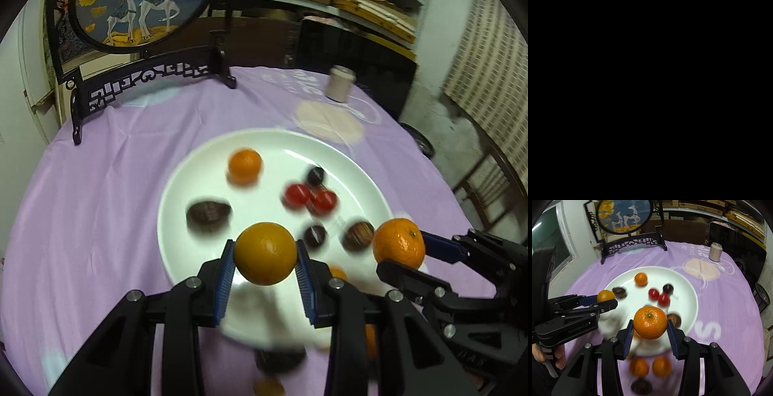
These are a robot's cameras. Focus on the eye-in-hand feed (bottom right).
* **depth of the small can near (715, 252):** 32.2 cm.
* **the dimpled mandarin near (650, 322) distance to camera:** 10.3 cm.
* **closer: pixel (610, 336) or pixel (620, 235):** Pixel (610, 336).
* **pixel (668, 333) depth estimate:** 10.3 cm.
